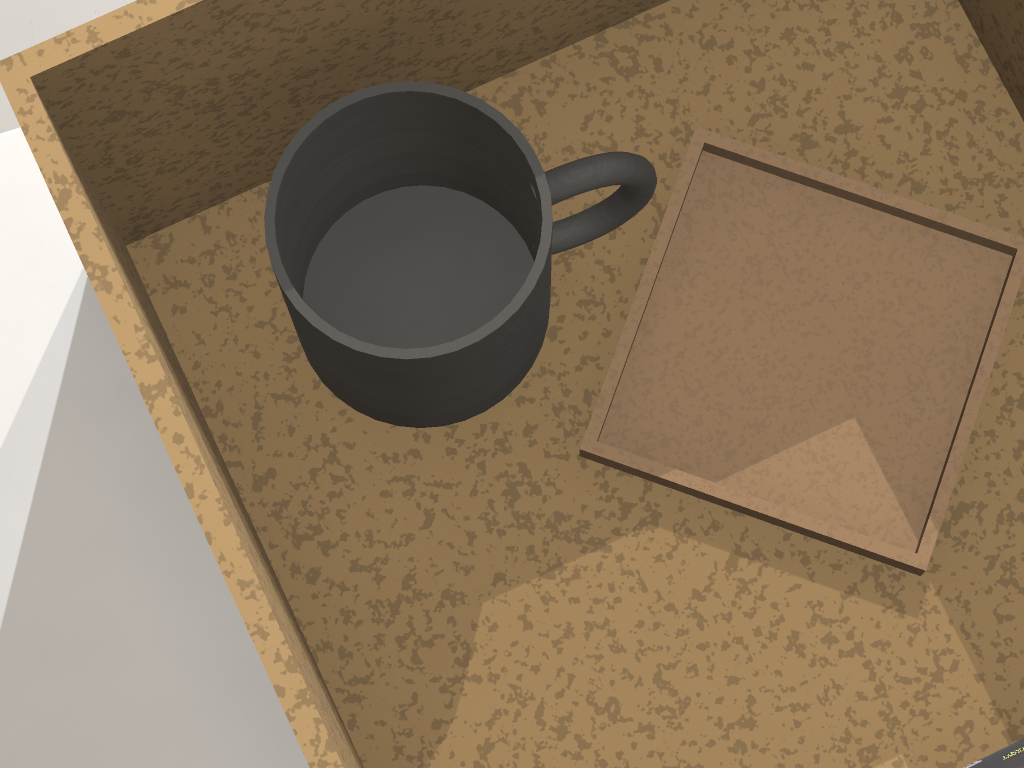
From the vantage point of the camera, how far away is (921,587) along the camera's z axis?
0.821 m

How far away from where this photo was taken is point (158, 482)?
0.833 metres

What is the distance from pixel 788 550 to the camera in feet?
2.704

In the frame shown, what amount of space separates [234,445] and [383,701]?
9.6 centimetres

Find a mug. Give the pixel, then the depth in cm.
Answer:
[428, 247], 84.2 cm

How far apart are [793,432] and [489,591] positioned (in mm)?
110

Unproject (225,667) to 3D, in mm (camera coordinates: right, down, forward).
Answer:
(-91, 90, 820)

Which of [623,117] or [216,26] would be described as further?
[623,117]

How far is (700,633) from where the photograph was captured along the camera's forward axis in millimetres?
819

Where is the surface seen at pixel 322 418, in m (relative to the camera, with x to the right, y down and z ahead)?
(-0.061, 0.011, 0.835)

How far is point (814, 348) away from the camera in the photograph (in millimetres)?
835

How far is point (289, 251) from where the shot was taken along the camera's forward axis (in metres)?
0.791

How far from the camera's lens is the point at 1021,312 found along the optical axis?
0.841 metres

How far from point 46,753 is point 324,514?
11.5 centimetres

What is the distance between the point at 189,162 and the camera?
0.801m

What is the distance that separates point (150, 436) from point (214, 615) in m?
0.062

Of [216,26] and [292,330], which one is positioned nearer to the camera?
[216,26]

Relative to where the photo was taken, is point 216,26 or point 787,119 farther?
point 787,119
